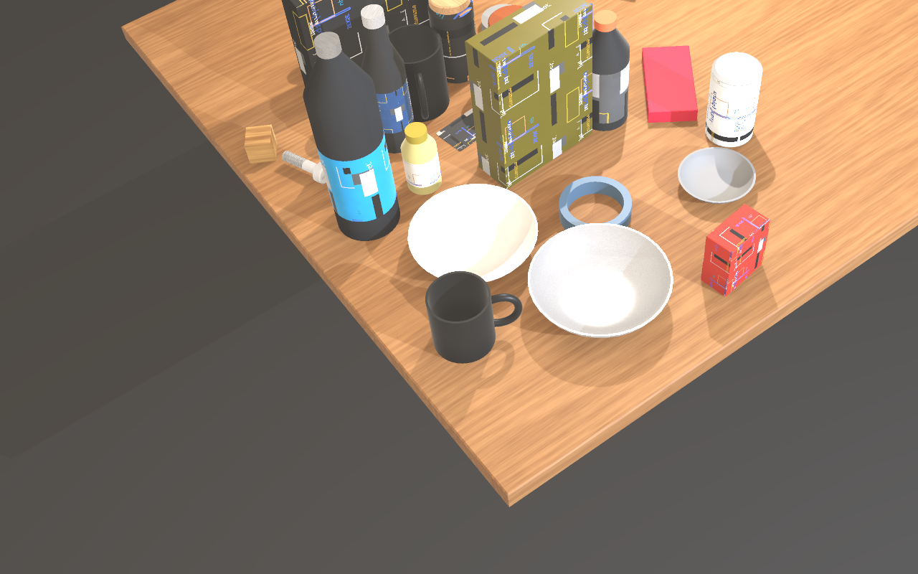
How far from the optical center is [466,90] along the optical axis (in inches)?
65.80

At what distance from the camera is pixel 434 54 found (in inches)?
61.37

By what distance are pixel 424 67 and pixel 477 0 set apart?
0.30m

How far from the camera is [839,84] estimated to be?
1.60 meters

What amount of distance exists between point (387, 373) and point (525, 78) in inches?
34.48

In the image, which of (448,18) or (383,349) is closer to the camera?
(383,349)

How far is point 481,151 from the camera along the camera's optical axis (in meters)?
1.53

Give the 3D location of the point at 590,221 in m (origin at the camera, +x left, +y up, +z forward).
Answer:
(-0.177, 0.088, 1.489)

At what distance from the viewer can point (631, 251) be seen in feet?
4.68

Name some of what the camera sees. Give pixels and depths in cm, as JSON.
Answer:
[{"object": "bowl", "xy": [473, 232], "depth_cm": 149.2}, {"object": "box", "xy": [669, 84], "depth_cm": 160.7}]

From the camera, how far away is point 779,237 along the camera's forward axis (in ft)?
4.73

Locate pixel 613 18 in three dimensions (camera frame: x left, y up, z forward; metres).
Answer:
(-0.205, 0.357, 1.469)

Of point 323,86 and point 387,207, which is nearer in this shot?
point 323,86

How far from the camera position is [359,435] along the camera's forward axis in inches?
81.18

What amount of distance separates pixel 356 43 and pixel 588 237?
1.549ft

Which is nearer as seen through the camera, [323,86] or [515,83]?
[323,86]

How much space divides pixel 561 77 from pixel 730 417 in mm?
832

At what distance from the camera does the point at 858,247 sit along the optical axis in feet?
4.66
